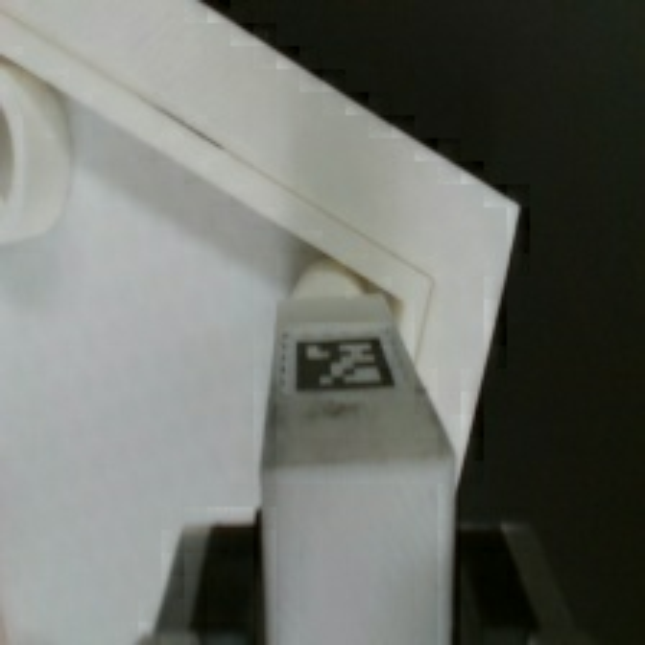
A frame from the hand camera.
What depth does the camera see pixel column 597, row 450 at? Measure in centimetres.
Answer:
Roughly 17.3 centimetres.
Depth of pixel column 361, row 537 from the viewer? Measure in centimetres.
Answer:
Roughly 6.6 centimetres.
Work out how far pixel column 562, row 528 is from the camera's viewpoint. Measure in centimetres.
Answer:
Roughly 17.7 centimetres.
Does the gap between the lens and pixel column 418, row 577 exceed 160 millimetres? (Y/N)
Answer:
N.
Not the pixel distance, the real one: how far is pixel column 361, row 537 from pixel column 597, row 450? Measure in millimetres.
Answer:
Roughly 145 millimetres.
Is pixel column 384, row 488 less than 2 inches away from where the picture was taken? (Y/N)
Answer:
N.
